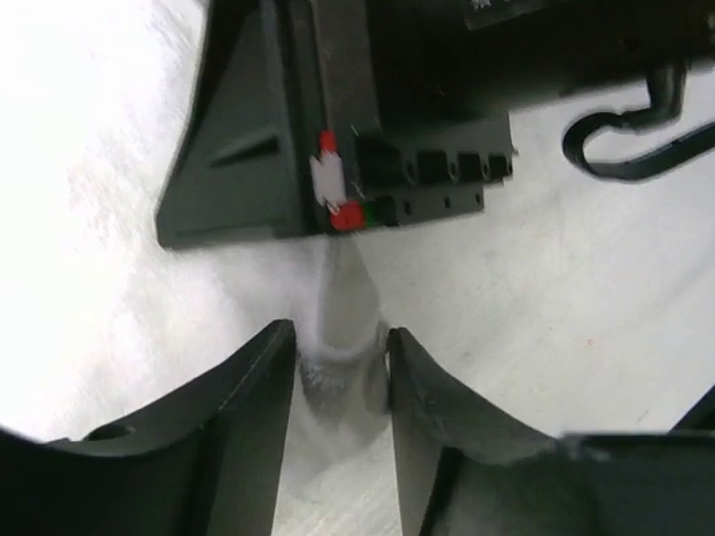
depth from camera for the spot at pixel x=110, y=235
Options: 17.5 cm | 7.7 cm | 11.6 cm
17.5 cm
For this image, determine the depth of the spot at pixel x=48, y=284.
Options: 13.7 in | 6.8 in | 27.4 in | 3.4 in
6.8 in
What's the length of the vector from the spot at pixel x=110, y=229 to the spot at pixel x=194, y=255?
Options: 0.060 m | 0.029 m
0.029 m
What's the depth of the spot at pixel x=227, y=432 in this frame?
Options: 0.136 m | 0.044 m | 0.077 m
0.077 m
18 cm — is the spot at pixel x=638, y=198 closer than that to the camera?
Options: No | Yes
No
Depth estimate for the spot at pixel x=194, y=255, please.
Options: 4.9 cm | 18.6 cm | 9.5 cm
18.6 cm
